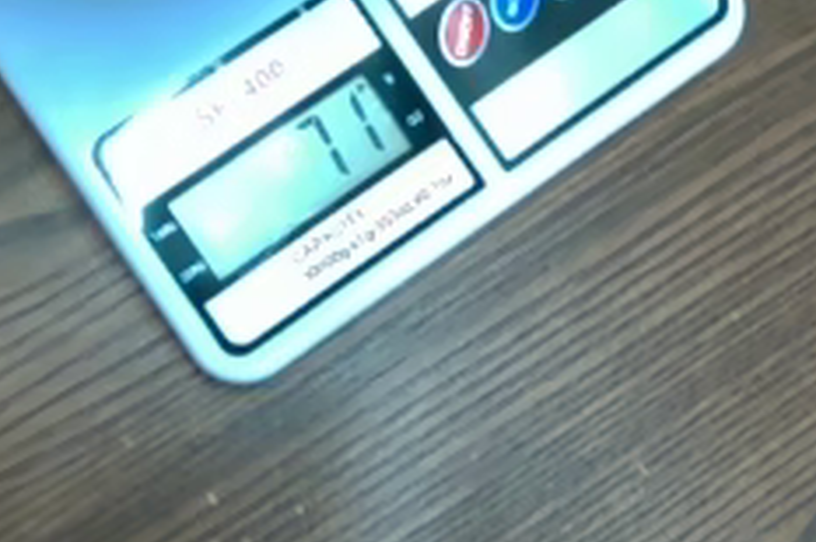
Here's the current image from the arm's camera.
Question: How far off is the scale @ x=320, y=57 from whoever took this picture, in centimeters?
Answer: 24.9 centimeters

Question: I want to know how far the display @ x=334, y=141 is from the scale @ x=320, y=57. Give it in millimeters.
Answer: 19 millimeters

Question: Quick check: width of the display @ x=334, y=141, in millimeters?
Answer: 20 millimeters

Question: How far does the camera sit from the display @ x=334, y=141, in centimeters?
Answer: 24.8 centimeters

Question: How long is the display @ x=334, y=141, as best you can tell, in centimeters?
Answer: 5.1 centimeters

